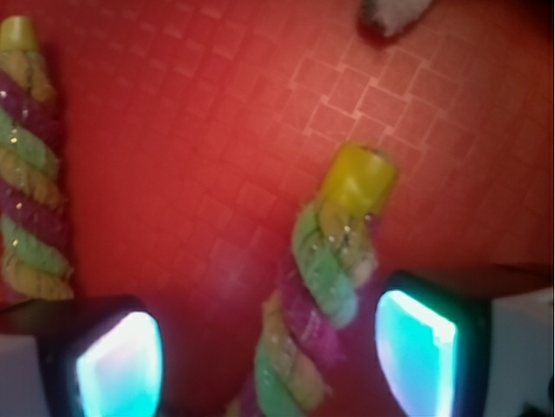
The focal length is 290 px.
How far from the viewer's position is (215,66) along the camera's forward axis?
0.080m

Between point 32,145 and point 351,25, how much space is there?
0.096 metres

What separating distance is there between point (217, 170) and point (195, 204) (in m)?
0.012

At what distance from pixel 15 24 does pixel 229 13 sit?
6.8 centimetres

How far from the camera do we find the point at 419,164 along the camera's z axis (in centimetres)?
7.1

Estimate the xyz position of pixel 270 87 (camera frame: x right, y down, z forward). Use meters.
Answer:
(0.002, -0.034, 0.077)

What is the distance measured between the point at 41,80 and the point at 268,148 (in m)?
0.073

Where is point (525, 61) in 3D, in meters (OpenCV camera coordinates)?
(0.066, -0.038, 0.063)

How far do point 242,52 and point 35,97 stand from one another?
0.064 m

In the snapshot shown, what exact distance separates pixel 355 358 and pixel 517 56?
0.090 metres

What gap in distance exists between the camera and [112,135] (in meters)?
0.088

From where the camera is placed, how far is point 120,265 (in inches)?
3.59

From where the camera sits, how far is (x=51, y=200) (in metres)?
0.083

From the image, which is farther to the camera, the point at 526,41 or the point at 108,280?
the point at 108,280

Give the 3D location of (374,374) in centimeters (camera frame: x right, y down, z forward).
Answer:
(3.1, 4.6, 7.8)

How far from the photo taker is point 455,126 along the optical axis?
6.8 cm

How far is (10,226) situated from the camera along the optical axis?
7.5cm

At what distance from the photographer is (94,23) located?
0.285 feet

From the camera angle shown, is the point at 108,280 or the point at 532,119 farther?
the point at 108,280

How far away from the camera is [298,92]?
0.249 feet
